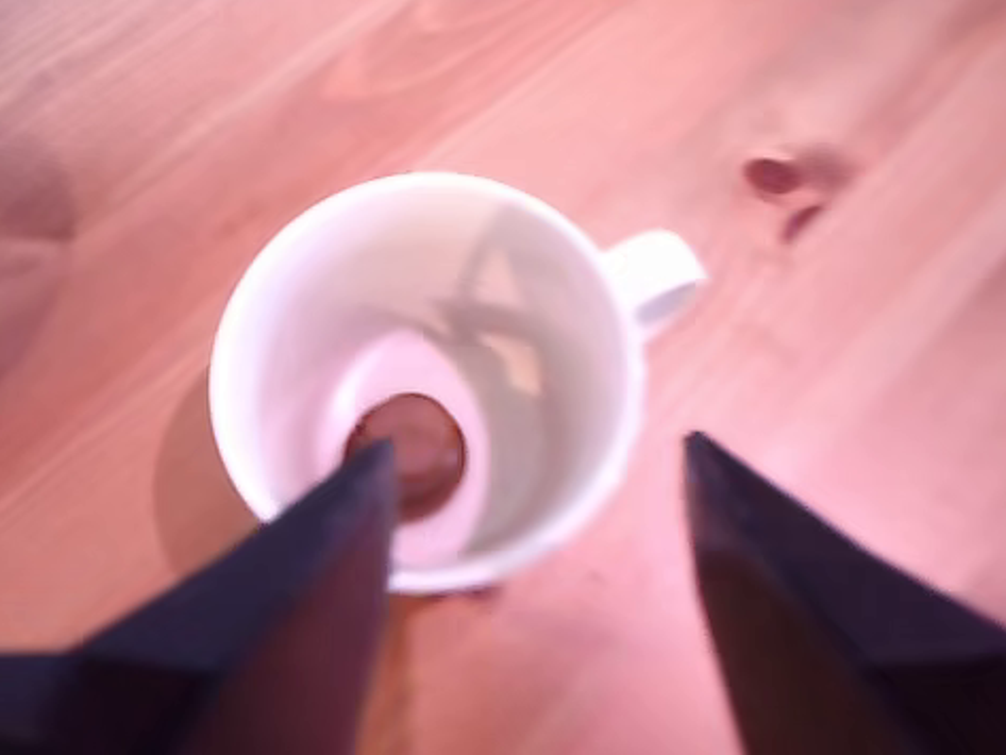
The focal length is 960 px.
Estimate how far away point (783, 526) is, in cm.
9.9
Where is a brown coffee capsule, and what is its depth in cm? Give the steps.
Pixel: (411, 445)
Edge pixels: (374, 408), (449, 498)
Size in the image = √((449 - 374)² + (498 - 408)²) = 117 px
Real size ≈ 3.0 cm
Distance from the camera = focal length · real size / size in the image = 960 · 3.0 / 117 = 24.6 cm
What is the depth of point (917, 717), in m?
0.065
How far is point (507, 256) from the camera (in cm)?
20.2
